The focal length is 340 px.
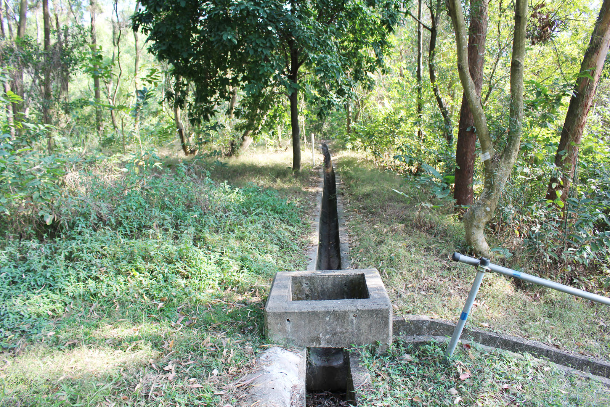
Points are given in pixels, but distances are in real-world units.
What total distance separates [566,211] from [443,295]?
2.10 m

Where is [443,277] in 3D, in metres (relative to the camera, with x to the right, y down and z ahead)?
(1.87, 1.00, 4.62)

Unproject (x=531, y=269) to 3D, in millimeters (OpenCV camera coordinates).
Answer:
(3154, 918, 4746)

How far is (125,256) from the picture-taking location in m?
4.28

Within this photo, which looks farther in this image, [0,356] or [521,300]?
[521,300]

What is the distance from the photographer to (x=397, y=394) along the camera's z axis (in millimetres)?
2816

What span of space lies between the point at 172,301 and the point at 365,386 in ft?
7.42

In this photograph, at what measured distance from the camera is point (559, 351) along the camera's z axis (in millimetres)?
3330

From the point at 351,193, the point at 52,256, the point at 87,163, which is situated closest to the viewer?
the point at 52,256

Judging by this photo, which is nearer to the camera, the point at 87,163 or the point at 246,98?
the point at 87,163

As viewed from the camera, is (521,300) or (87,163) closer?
(521,300)

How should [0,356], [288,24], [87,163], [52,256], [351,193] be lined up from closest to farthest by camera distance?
[0,356] < [52,256] < [87,163] < [288,24] < [351,193]

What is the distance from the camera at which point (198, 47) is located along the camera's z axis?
8391 mm

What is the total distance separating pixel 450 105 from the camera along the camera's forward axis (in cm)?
955

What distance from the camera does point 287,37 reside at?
8648mm

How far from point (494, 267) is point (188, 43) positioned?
815cm

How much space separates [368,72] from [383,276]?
26.6ft

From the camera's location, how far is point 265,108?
10.5 metres

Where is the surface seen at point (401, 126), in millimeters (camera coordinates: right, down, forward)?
(2902, -2301, 10242)

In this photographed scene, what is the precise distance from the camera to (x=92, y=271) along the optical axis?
400 centimetres

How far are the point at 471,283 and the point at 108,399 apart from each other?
418cm

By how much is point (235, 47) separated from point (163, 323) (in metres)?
6.62

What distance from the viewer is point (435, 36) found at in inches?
344
